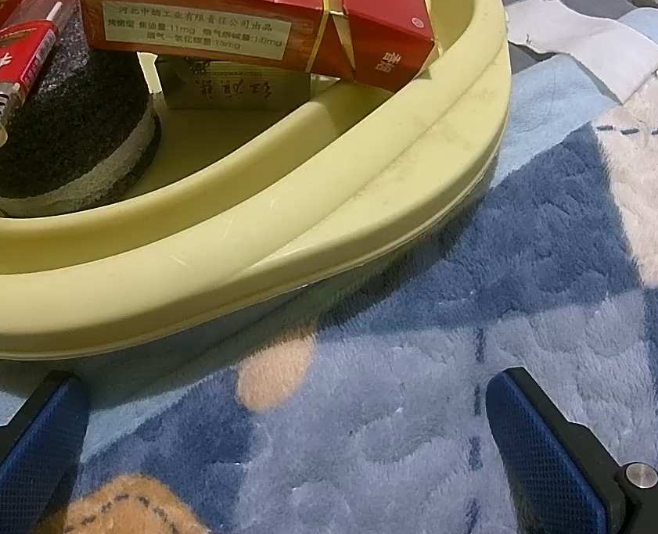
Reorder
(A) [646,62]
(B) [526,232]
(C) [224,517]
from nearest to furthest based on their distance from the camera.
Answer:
(C) [224,517], (B) [526,232], (A) [646,62]

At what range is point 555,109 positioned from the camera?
14.2 cm

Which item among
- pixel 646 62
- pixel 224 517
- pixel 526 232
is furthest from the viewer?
pixel 646 62

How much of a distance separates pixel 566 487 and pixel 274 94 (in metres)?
0.122

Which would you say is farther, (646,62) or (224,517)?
(646,62)

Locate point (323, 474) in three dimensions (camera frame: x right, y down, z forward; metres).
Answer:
(0.000, 0.038, 0.083)

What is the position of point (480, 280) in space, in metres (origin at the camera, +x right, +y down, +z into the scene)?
(0.035, 0.003, 0.108)

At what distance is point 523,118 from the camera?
0.450 ft

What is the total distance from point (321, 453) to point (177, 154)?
9.1 centimetres

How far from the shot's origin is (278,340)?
9.8 centimetres

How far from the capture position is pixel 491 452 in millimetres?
88

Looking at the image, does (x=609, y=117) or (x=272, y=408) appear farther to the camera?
(x=609, y=117)

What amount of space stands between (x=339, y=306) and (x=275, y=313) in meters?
0.014

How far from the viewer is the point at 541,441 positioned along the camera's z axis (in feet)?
0.252

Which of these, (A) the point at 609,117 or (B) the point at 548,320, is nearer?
(B) the point at 548,320

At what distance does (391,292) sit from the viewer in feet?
0.346

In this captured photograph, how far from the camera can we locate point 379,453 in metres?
0.085

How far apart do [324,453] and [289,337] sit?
0.083 feet

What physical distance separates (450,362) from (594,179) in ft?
0.247

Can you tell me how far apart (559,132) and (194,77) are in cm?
11.3

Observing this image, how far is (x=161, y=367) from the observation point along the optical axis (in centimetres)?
9.4

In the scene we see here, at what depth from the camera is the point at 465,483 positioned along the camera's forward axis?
8.4 centimetres

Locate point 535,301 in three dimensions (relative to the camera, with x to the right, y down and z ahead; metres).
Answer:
(0.048, 0.008, 0.104)
